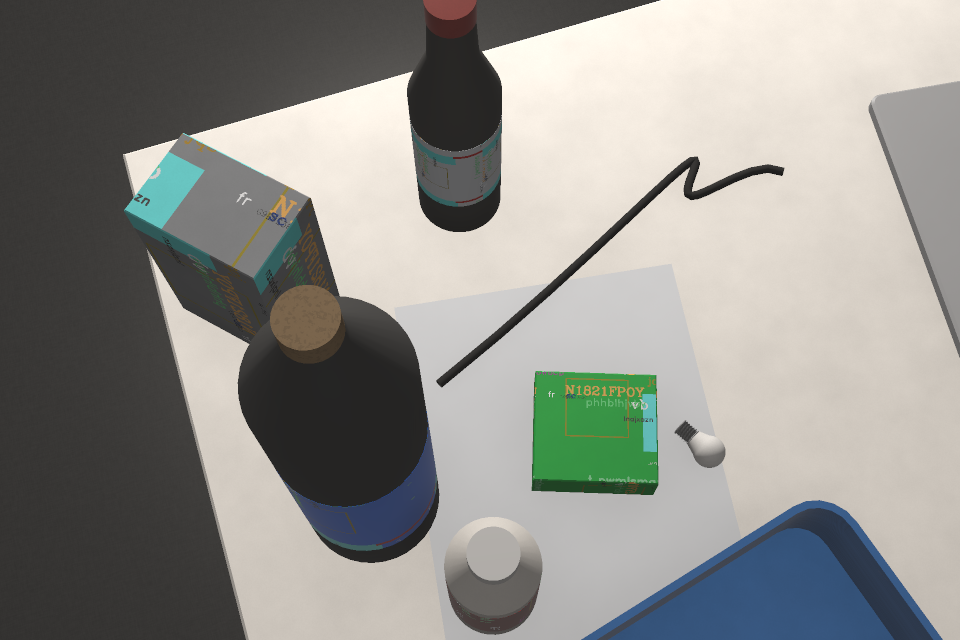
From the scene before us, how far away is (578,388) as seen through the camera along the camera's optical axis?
30.93 inches

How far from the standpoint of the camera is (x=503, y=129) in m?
0.90

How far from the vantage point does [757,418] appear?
80.8cm

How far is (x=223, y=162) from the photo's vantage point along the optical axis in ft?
2.35

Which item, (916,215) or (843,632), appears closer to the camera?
(843,632)

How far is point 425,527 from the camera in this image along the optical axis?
0.76 m

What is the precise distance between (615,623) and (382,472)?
0.20 metres

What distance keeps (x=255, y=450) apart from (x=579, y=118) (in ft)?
1.13

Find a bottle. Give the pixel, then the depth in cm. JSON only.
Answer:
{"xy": [456, 120], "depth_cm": 72.9}

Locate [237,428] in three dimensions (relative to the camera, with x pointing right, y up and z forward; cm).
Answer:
(-16.5, -7.4, 80.9)

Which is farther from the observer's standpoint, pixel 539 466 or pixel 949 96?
pixel 949 96

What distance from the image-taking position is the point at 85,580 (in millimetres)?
1687

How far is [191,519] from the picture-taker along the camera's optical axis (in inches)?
67.70

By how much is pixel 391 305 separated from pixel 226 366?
12.2 cm

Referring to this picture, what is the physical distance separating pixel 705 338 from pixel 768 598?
18.2 centimetres

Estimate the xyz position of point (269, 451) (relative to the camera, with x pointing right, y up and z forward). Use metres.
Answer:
(-0.100, -0.062, 0.565)

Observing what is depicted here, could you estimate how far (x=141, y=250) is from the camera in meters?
1.88

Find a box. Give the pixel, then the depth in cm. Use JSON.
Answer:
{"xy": [595, 433], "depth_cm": 77.4}

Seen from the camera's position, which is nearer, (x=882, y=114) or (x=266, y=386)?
(x=266, y=386)
